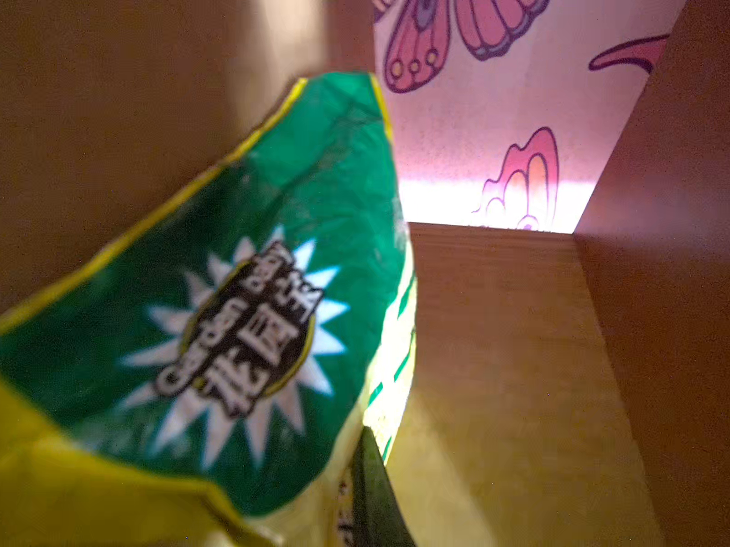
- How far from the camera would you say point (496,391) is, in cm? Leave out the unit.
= 15.7
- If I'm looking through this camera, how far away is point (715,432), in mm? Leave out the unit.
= 110
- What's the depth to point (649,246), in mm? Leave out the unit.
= 151
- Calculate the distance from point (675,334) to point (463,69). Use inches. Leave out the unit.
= 7.4
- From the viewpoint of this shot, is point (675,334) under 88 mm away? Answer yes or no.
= no
